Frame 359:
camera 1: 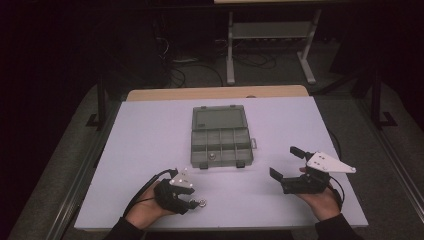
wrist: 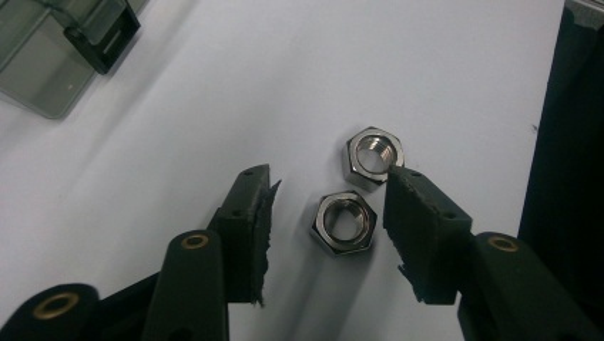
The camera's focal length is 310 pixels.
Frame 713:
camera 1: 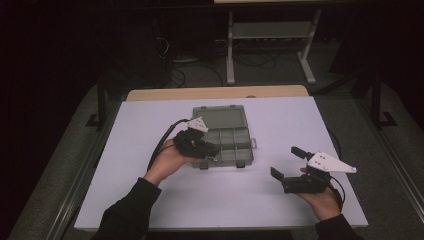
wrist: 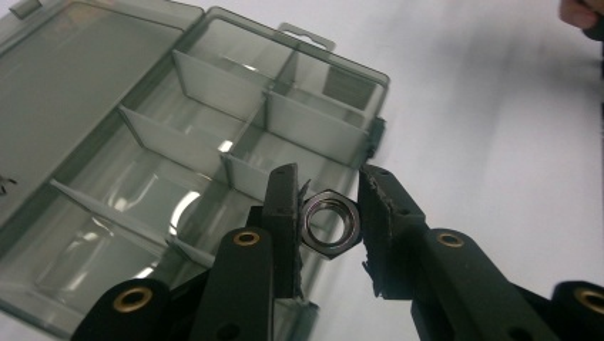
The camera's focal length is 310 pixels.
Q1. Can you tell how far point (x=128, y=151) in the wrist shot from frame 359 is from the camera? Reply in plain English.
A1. That's 12.1 centimeters.

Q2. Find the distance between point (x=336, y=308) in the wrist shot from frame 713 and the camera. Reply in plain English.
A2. About 17.3 centimeters from the camera.

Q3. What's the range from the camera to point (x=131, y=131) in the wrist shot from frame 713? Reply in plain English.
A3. Depth: 18.2 centimeters.

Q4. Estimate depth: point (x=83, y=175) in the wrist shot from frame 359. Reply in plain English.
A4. The camera is 11.7 centimeters from point (x=83, y=175) in the wrist shot from frame 359.

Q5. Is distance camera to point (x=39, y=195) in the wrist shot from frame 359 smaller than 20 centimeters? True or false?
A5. True

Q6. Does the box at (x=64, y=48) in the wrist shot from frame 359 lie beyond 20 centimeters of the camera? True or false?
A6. False

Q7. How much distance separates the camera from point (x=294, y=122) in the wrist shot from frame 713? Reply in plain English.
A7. I'd estimate 19.7 centimeters.

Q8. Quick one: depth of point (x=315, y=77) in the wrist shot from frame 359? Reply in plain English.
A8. Depth: 13.6 centimeters.

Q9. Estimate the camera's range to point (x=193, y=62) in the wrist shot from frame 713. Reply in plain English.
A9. That's 18.9 centimeters.

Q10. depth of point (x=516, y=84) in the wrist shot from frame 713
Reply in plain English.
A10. Maybe 27.6 centimeters.

